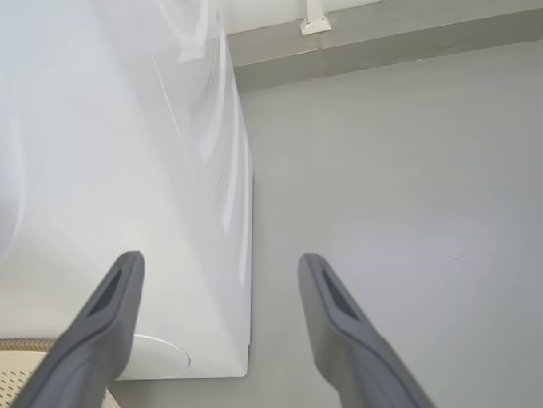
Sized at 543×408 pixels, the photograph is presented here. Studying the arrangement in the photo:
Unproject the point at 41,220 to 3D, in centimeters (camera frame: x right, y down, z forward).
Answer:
(-17.3, 1.2, 27.1)

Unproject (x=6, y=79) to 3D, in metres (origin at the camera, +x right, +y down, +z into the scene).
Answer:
(-0.149, -0.071, 0.204)

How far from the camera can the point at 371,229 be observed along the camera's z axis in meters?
0.636

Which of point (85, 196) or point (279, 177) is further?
point (279, 177)

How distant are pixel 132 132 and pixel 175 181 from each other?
0.052 meters

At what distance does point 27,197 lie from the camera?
0.256 m

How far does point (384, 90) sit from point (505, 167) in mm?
340

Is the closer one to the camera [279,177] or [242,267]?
[242,267]

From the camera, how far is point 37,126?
0.222m

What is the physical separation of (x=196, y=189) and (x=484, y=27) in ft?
3.101

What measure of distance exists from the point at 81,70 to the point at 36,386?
18.8cm

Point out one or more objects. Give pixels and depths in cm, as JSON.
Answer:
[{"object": "washing machine", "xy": [81, 114], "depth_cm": 21.9}]

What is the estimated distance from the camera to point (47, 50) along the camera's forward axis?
19.5 cm

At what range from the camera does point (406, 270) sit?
569 millimetres

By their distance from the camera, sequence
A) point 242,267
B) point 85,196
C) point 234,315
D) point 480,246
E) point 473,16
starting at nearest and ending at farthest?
point 85,196 → point 234,315 → point 242,267 → point 480,246 → point 473,16

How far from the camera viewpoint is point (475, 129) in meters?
0.791

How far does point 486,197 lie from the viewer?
2.157 feet

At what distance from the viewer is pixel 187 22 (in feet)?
1.237
